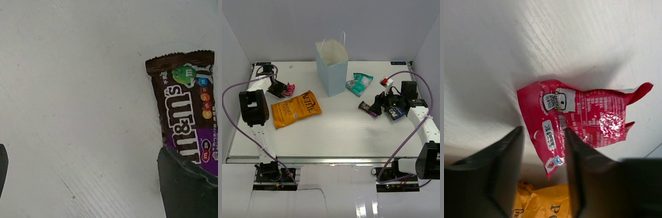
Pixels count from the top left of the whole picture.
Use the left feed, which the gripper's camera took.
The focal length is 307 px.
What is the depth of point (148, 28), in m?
0.306
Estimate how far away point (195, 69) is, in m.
0.275
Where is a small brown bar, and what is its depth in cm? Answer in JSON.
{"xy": [186, 112], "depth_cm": 26.7}
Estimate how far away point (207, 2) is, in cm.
29.6
